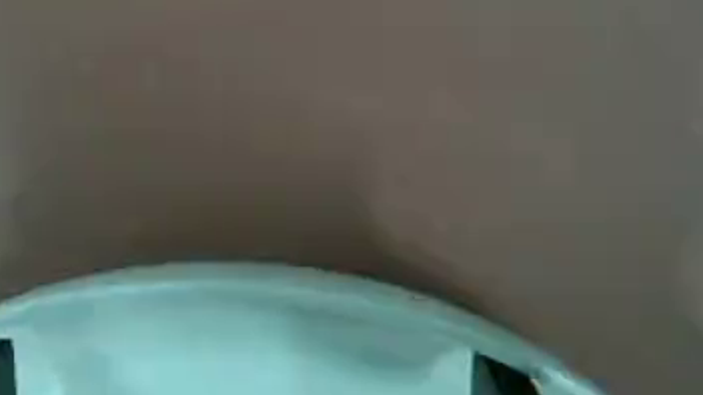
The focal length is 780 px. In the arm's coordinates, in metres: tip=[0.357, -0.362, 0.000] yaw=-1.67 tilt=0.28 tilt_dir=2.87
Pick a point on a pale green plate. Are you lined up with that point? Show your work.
Pale green plate: at (237, 361)
Going straight down, the gripper lands at: (248, 353)
Gap right in the picture ≈ -0.001 m
Gap up in the picture ≈ 0.002 m
Picture right, in the arm's axes = (cos(yaw), sin(yaw)) = (cos(-1.67), sin(-1.67)) = (-0.099, -0.995)
Picture up, in the arm's axes = (-sin(yaw), cos(yaw)) = (0.995, -0.099)
Move = gap right × picture right + gap up × picture up = -0.001 × (-0.099, -0.995) + 0.002 × (0.995, -0.099) = (0.002, 0.001) m
New position = tip + move = (0.357, -0.362) + (0.002, 0.001) = (0.359, -0.361) m
Length of the move = √(0.002² + 0.001²) = 0.002 m
Lined up (within 0.02 m)? 0.002 < 0.02, so yes
